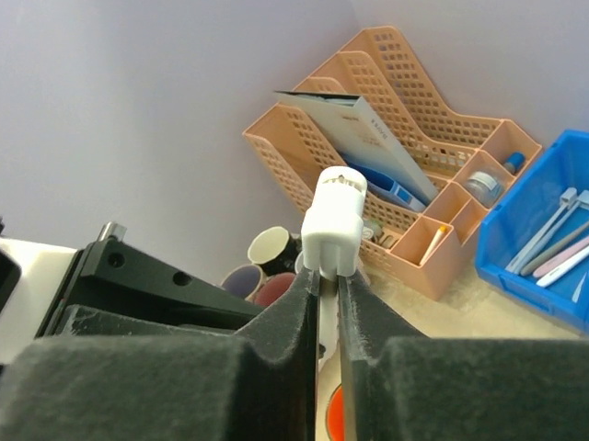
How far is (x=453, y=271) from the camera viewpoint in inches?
23.20

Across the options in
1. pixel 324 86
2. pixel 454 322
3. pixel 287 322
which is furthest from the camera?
pixel 324 86

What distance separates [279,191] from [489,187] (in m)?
0.405

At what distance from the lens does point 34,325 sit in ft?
0.648

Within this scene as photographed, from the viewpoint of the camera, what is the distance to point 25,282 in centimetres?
19.9

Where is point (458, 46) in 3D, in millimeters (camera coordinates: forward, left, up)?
(634, -270, 287)

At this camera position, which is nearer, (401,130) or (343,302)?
(343,302)

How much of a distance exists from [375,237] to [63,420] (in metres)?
0.721

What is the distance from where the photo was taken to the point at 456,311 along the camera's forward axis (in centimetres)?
56.3

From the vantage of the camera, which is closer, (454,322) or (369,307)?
(369,307)

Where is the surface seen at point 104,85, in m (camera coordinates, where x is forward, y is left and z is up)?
(0.627, 0.282, 0.201)

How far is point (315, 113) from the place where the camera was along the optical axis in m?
0.613

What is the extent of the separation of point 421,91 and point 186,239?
52.7 centimetres

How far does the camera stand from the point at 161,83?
662 millimetres

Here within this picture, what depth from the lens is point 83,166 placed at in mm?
646

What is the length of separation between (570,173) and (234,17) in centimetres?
59.3

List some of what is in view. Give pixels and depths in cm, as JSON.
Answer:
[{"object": "blue bin", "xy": [499, 262], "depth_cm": 54.5}]

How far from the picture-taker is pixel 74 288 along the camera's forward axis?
0.650ft
